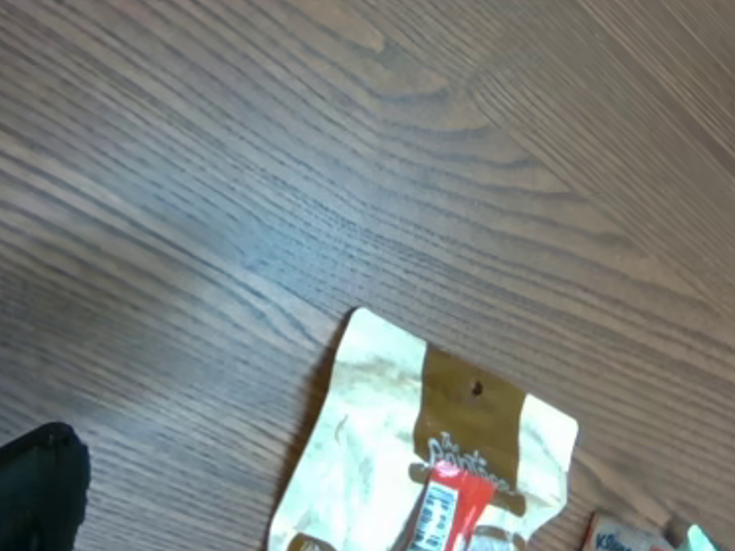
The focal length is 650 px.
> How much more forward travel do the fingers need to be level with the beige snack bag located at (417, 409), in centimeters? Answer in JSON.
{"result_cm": 15.1}
